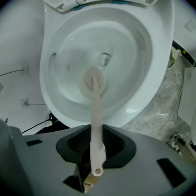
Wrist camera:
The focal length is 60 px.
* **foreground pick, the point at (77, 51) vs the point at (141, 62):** the point at (141, 62)
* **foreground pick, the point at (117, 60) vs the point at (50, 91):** the point at (50, 91)
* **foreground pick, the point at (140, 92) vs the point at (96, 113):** the point at (140, 92)
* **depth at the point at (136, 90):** 9.0 cm
